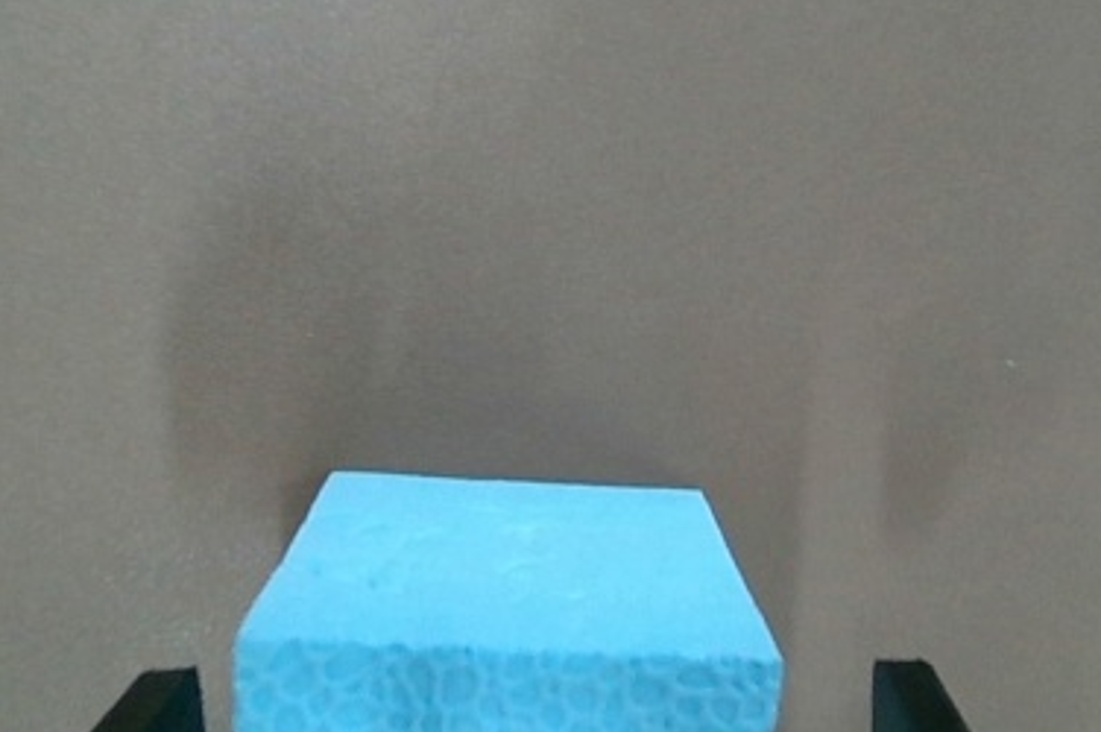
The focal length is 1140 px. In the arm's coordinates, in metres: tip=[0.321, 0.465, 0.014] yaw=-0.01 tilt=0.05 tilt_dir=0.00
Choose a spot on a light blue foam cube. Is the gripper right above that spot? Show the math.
Light blue foam cube: pixel (505, 715)
Where the gripper would land: (538, 683)
Gap right in the image ≈ -0.003 m
Gap up in the image ≈ 0.017 m (measured parallel to the ground, though from here the point appears below the landing spot)
Image right, in the arm's axes = (cos(yaw), sin(yaw)) = (cos(-0.01), sin(-0.01)) = (1.000, -0.010)
Image up, in the arm's axes = (-sin(yaw), cos(yaw)) = (0.010, 1.000)
Move = gap right · image right + gap up · image up = -0.003 · (1.000, -0.010) + 0.017 · (0.010, 1.000) = (-0.003, 0.017) m
Goal = tip + move = (0.321, 0.465) + (-0.003, 0.017) = (0.318, 0.482) m
Distance to move = √((-0.003)² + 0.017²) = 0.017 m
Lined up (within 0.02 m)? 0.017 < 0.02, so yes
